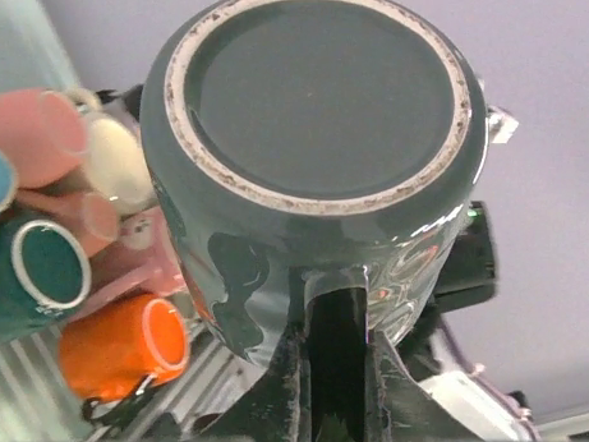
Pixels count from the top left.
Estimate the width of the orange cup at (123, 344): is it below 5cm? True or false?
False.
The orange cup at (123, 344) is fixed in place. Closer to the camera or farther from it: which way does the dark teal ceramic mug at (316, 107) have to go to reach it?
Farther.
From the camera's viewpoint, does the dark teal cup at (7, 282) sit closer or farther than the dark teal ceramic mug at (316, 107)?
Farther.
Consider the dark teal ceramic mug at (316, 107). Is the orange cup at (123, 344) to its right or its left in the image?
Left.
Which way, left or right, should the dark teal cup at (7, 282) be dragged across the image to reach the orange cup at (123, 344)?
Right.
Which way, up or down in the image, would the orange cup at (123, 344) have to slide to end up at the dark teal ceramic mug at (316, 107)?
Up.
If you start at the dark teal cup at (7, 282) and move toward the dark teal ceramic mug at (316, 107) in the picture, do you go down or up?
Up.
